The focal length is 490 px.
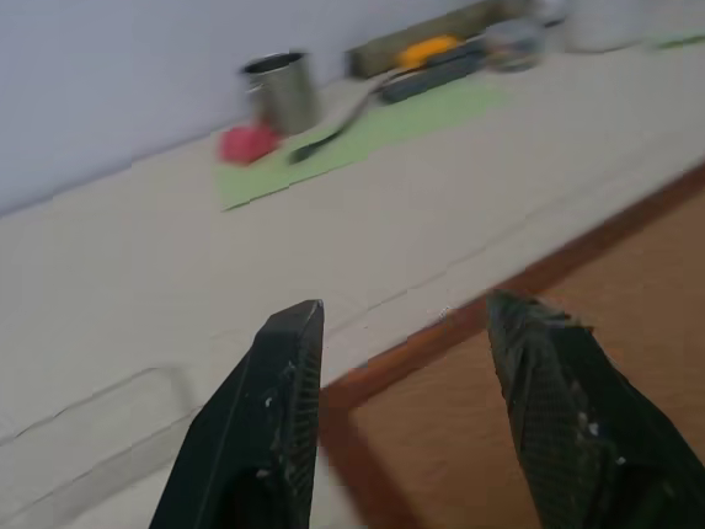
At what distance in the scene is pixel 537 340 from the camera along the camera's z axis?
0.079 meters

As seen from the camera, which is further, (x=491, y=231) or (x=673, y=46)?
(x=673, y=46)

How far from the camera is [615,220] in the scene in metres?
0.276

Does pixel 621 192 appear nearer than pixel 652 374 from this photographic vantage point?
No

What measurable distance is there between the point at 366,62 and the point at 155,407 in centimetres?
50.6

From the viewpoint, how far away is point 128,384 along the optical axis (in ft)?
0.899

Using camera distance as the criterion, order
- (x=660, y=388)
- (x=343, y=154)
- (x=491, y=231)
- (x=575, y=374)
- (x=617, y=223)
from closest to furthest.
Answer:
(x=575, y=374) → (x=660, y=388) → (x=617, y=223) → (x=491, y=231) → (x=343, y=154)

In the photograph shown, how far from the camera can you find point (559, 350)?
72mm

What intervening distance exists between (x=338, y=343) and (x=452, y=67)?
0.422 metres

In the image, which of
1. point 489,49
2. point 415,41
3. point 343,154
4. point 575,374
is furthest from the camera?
point 415,41

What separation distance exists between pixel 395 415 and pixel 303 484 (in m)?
0.145

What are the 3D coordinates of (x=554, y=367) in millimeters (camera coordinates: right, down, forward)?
(30, 15, 70)

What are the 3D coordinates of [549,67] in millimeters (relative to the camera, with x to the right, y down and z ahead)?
(221, -223, 540)

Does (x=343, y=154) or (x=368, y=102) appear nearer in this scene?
(x=343, y=154)

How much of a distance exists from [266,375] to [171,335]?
253mm

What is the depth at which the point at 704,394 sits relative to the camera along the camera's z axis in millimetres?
183

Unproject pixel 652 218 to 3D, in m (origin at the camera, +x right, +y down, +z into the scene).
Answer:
(0.172, -0.027, 0.272)

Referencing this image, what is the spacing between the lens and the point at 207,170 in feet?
1.696

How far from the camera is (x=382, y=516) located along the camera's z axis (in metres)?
0.175

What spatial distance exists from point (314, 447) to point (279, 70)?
478 millimetres

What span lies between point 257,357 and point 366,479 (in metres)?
0.135

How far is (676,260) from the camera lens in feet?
0.796

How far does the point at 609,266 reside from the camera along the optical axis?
250 mm
